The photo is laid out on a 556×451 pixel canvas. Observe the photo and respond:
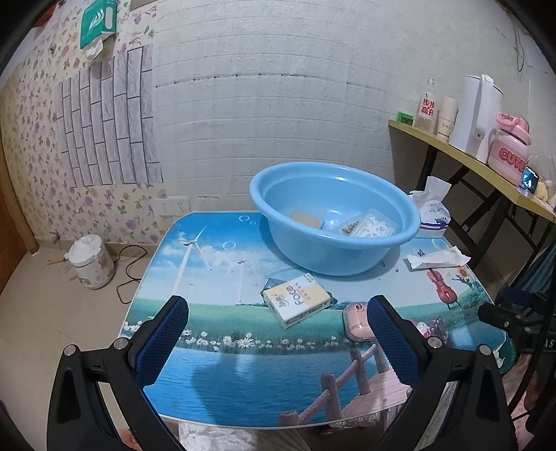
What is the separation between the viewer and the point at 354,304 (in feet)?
0.720

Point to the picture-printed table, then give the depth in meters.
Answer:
[222,374], 0.171 meters

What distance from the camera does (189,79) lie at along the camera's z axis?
1.778 feet

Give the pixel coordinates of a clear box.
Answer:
(368, 227)

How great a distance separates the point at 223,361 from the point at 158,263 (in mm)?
184

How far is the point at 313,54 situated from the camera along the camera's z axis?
510 mm

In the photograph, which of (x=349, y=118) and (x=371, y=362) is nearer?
(x=371, y=362)

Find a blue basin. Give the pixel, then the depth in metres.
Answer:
(334, 218), 0.397 metres

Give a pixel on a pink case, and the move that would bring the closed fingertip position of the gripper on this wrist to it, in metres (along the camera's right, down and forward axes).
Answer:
[356,322], offset (0.082, 0.056, 0.068)

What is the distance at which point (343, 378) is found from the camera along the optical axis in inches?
6.71

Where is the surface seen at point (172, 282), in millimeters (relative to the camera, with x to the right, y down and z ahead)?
(-143, 65, 260)

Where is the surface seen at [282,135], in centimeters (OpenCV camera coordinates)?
(1.6, -35.3, 69.7)

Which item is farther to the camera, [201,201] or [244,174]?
[201,201]

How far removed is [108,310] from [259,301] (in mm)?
953

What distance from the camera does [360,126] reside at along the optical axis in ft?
2.200

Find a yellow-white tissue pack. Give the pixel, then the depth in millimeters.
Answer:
(295, 304), 222 millimeters

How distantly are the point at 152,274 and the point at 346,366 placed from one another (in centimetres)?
27.8

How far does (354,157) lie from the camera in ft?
2.449

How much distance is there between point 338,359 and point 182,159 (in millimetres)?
806

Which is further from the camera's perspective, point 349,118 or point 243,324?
point 349,118

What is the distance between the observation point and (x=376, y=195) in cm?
35.7

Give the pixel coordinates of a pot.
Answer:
(90, 262)

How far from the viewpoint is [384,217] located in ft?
0.960
